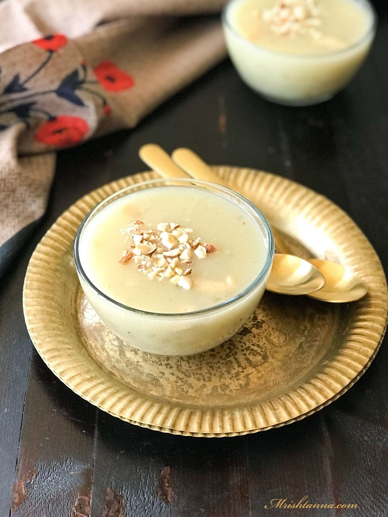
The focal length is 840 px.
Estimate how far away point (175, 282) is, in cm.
41.9
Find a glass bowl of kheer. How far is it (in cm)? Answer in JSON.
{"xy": [173, 263], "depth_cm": 42.4}
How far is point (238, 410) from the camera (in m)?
0.421
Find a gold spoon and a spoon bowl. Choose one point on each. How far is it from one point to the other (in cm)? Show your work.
Gold spoon: pixel (330, 270), depth ~ 48.6 cm
Spoon bowl: pixel (338, 283), depth ~ 47.8 cm
Gap across the image ~ 0.8 cm
Depth gap = 48.6 - 47.8 = 0.8 cm
Distance = sqrt(gap across the image**2 + depth gap**2) = sqrt(0.8**2 + 0.8**2) = 1.1 cm
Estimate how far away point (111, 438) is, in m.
0.427
